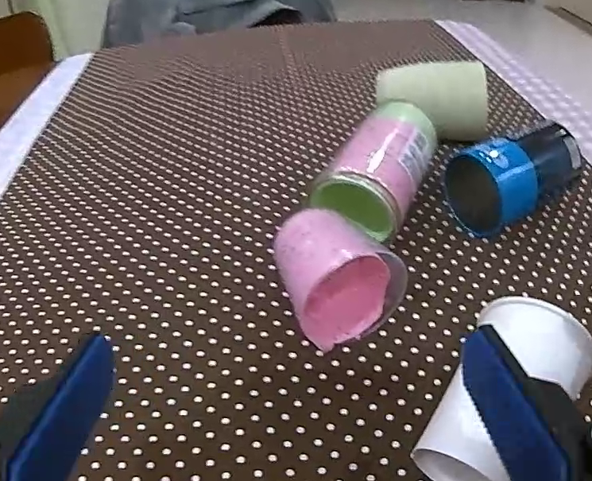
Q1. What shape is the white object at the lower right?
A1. Roughly cylindrical, like a cup

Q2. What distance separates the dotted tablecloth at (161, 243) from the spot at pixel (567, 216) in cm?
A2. 33.1

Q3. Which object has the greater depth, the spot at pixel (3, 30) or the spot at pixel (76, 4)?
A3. spot at pixel (76, 4)

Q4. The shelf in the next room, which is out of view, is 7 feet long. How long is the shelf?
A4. The shelf is 7 feet long.

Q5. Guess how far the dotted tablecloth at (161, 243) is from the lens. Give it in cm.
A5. 37.0

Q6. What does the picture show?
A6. A gripper's view of several colorful cups and containers tipped over on a dotted tablecloth.

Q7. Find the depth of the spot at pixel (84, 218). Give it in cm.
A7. 40.0

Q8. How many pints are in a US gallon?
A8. There are 8 pints in a US gallon.

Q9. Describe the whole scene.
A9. Several cup-like containers lie on their sides on a brown tablecloth with white dots. They include pink, green, blue and white ones, grouped toward the right side. Two blue gripper fingertips show at the bottom corners, and a grey item is visible behind the table.

